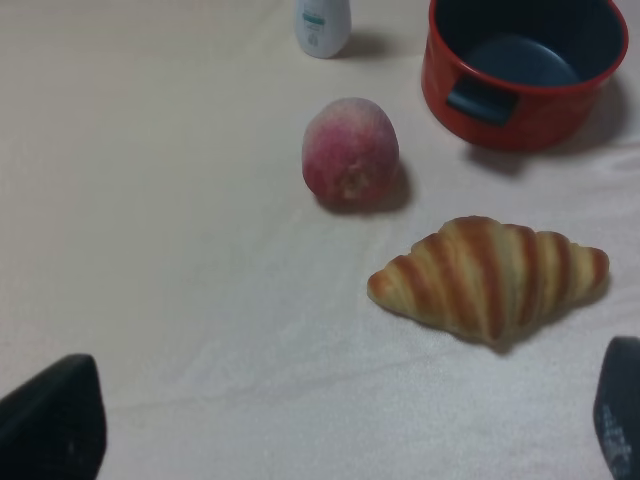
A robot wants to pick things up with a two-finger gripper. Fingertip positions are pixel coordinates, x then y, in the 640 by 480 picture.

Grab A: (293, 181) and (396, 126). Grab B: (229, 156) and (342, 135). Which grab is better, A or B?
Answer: A

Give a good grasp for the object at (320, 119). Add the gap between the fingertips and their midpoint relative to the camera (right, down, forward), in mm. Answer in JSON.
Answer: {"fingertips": [[287, 146], [412, 157]], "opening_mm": 87, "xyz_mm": [21, -59, 421]}

